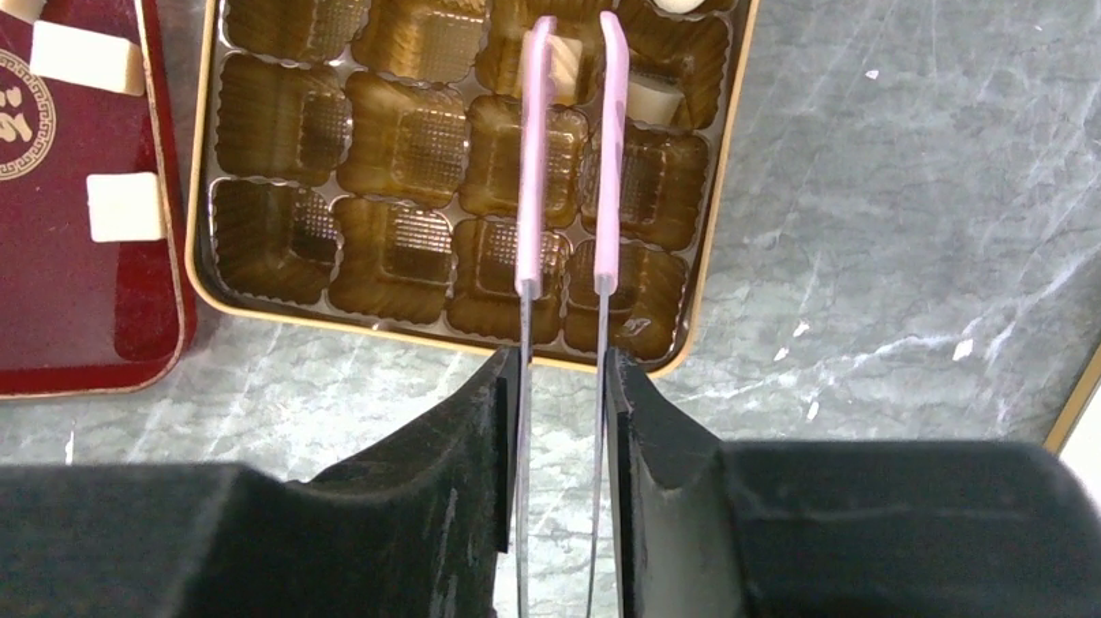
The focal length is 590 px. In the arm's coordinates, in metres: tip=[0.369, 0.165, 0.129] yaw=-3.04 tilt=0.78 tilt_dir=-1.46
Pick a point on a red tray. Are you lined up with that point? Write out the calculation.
Red tray: pixel (98, 317)
Spot straight below the gripper: (576, 320)
Offset right in the picture ≈ -0.214 m
Offset up in the picture ≈ -0.004 m
Picture right, in the arm's axes = (cos(yaw), sin(yaw)) = (cos(-3.04), sin(-3.04)) = (-0.995, -0.101)
Picture up, in the arm's axes = (-sin(yaw), cos(yaw)) = (0.101, -0.995)
Move = offset right × picture right + offset up × picture up = -0.214 × (-0.995, -0.101) + (-0.004) × (0.101, -0.995) = (0.213, 0.026) m
Goal = tip + move = (0.369, 0.165) + (0.213, 0.026) = (0.582, 0.191) m
Distance to move = √(0.213² + 0.026²) = 0.215 m
Lined up (within 0.02 m)? 0.215 ≥ 0.02, so no
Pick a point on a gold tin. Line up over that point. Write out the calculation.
Gold tin: pixel (355, 194)
Spot straight below the gripper: (576, 320)
Offset right in the picture ≈ -0.076 m
Offset up in the picture ≈ 0.046 m
Picture right, in the arm's axes = (cos(yaw), sin(yaw)) = (cos(-3.04), sin(-3.04)) = (-0.995, -0.101)
Picture up, in the arm's axes = (-sin(yaw), cos(yaw)) = (0.101, -0.995)
Move = offset right × picture right + offset up × picture up = -0.076 × (-0.995, -0.101) + 0.046 × (0.101, -0.995) = (0.080, -0.038) m
Goal = tip + move = (0.369, 0.165) + (0.080, -0.038) = (0.449, 0.127) m
Distance to move = √(0.080² + (-0.038)²) = 0.089 m
Lined up already (within 0.02 m)? 0.089 ≥ 0.02, so no
